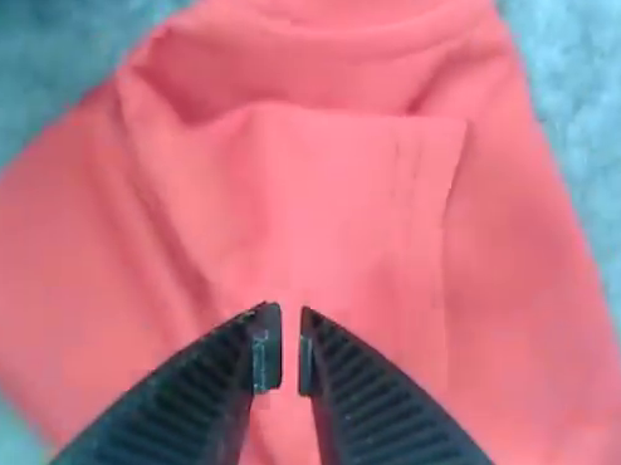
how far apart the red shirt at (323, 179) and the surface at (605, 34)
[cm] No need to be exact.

The real-world distance between the red shirt at (323, 179) and the surface at (605, 34) is approximately 9 centimeters.

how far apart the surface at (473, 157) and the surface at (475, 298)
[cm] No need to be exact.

The real-world distance between the surface at (473, 157) and the surface at (475, 298) is approximately 5 centimeters.

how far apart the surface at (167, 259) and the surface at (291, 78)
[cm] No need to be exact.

The real-world distance between the surface at (167, 259) and the surface at (291, 78) is approximately 7 centimeters.

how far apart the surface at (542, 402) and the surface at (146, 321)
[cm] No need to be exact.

The real-world distance between the surface at (542, 402) and the surface at (146, 321) is approximately 14 centimeters.

